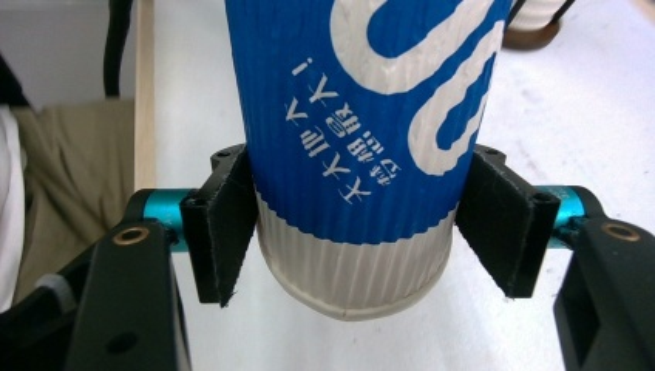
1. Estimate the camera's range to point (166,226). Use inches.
3.2 in
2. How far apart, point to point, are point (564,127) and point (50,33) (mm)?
1386 mm
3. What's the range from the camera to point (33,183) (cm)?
27.4 cm
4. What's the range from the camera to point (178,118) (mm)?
232 mm
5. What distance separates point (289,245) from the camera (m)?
0.092 m
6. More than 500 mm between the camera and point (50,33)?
yes
